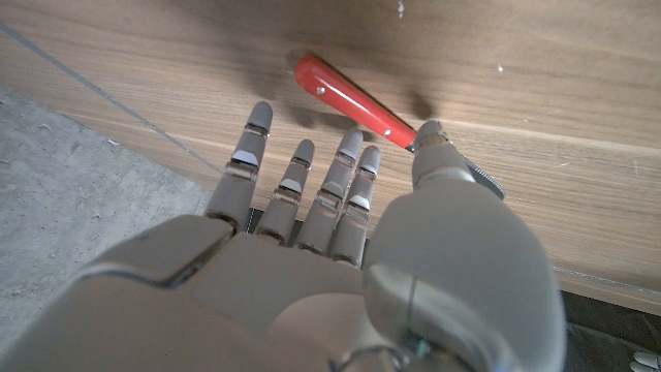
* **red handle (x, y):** <349, 97>
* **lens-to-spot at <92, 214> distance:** 443 mm
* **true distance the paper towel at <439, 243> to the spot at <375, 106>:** not in frame
